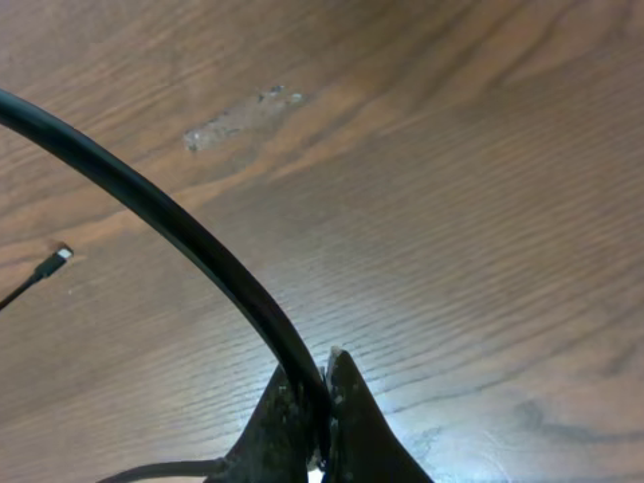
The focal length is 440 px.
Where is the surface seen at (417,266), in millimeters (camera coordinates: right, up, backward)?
(58, -15, -269)

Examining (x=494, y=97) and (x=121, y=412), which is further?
(x=121, y=412)

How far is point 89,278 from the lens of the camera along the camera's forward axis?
0.299 meters

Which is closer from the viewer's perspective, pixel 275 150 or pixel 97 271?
pixel 275 150

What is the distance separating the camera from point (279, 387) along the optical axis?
7.8 cm

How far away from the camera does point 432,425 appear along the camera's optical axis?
0.273m

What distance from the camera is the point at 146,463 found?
30.0 cm

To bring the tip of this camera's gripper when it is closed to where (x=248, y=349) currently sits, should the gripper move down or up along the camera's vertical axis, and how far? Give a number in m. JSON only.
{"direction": "down", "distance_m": 0.037}

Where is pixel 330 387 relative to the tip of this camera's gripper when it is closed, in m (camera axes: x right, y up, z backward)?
(0.005, 0.009, 0.018)

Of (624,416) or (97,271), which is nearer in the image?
(624,416)

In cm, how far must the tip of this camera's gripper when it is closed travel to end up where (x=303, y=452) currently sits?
3.6

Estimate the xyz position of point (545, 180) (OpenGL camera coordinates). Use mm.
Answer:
(130, 36, -257)

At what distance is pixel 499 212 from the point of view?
261 millimetres

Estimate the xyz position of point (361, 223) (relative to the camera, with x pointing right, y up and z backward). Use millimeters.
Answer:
(24, 11, -272)

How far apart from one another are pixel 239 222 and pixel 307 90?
0.309 feet

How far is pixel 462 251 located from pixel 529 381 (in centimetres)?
8.7

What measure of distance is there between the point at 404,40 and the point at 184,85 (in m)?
0.143

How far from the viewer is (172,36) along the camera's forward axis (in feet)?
0.928

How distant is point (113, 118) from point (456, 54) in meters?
0.227

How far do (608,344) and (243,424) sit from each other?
9.04 inches

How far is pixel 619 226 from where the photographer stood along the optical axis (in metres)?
0.253

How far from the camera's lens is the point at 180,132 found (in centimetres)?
28.5

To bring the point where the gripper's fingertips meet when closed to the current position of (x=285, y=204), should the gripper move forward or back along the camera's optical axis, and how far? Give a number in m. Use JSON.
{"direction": "forward", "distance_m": 0.183}

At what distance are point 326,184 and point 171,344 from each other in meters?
0.151

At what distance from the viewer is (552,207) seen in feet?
0.844
